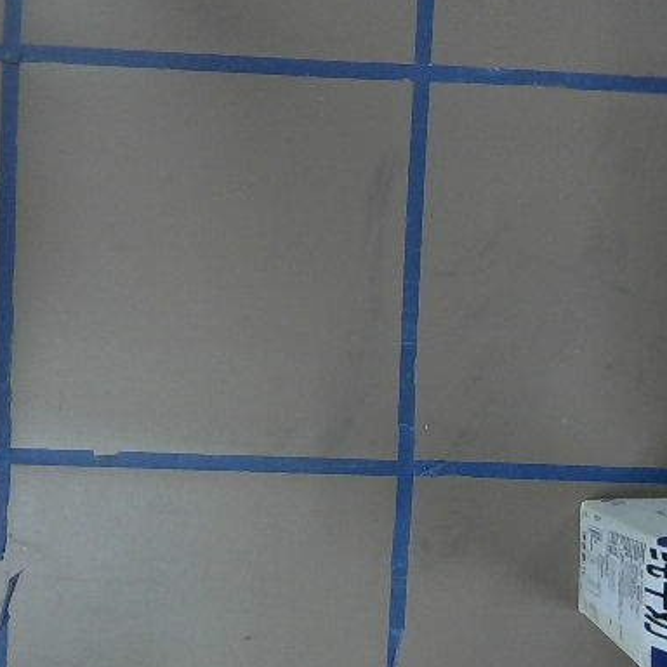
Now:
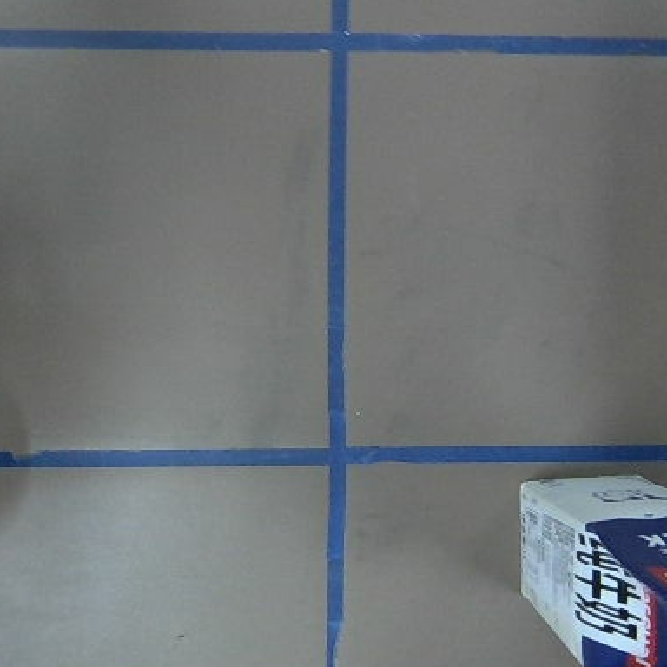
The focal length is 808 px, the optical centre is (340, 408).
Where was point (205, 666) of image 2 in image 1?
out of view
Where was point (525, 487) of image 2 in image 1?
[585, 505]
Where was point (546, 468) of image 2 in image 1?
[605, 487]
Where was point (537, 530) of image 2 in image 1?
[601, 546]
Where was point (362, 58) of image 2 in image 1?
[443, 88]
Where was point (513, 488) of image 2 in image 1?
[573, 506]
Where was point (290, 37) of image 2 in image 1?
[378, 68]
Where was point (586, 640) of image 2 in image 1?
[655, 650]
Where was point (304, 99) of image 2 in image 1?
[388, 127]
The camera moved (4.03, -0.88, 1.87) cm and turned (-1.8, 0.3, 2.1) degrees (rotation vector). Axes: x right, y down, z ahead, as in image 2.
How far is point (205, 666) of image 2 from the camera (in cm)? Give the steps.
Match in image 1: out of view, so can't triangulate
Depth ≈ 49.1 cm
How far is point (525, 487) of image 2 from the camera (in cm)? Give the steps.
Match in image 1: (585, 505)
Lens distortion: small
Corrected for the turn = (585, 505) rotated by (1.8, -0.3, -2.1) degrees = (583, 470)
Shift in x = 583 - 525 = 58 px
Pixels from centre = 583 - 340 = 243 px
Depth = (focal length × move right - pixels from centre × move ahead) / shift = (808 × 4.03 - 243 × 1.87) / 58 = (3256.24 - 454.41) / 58 = 2801.83 / 58 = 48.3 cm
